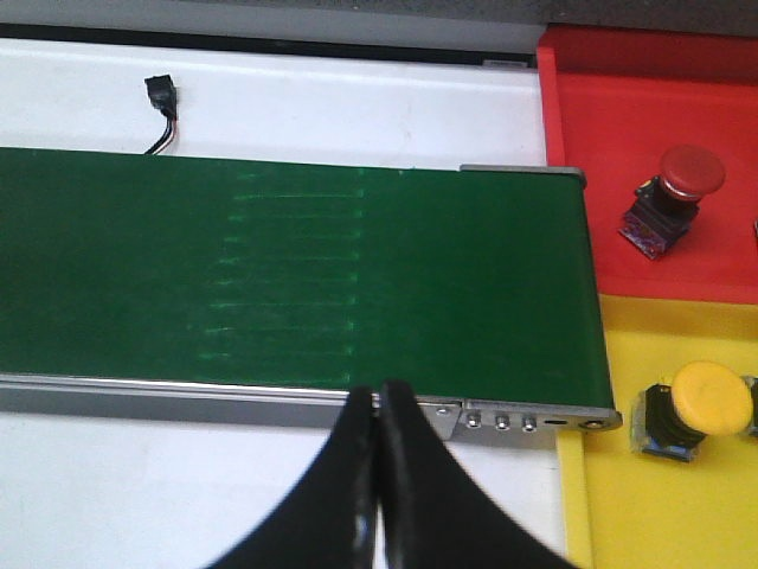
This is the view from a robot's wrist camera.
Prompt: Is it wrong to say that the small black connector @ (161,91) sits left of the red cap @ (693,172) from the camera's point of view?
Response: no

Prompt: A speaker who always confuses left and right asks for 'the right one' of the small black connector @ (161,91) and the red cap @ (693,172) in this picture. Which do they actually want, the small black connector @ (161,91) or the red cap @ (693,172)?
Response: the small black connector

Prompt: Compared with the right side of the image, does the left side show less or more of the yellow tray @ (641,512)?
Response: less

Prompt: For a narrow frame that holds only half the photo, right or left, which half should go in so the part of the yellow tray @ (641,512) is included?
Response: right

